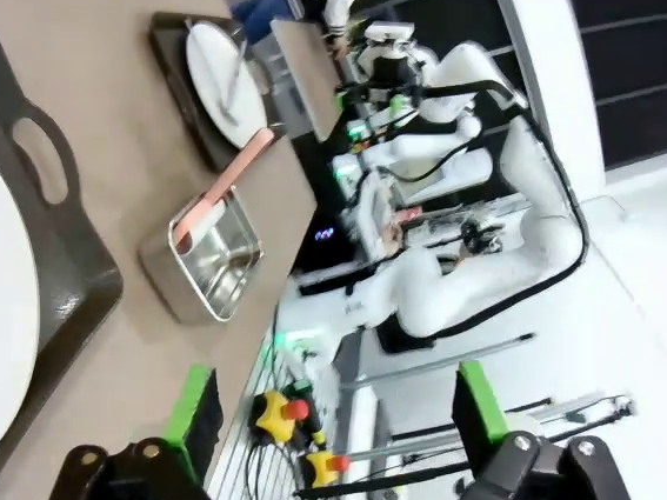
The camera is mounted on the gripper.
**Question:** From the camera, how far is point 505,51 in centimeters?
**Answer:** 383.4

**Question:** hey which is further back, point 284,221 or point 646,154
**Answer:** point 646,154

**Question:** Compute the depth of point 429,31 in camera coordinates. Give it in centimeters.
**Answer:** 391.5

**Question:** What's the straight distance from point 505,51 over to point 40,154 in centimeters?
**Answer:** 450.9

